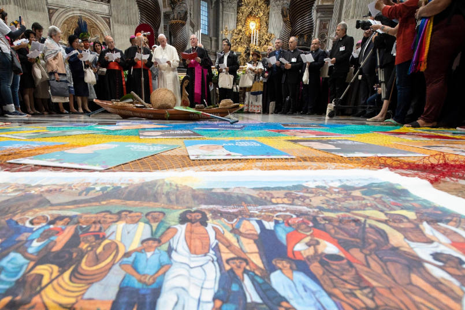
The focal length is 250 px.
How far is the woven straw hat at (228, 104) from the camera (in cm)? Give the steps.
Endpoints: (218, 104), (238, 103)
Real size: about 22.1 cm
Size in pixels = sqrt((238 - 218)^2 + (104 - 103)^2) = 20 px
Distance from the camera = focal length * real size / size in pixels = 250 * 22.1 / 20 = 276.2 cm
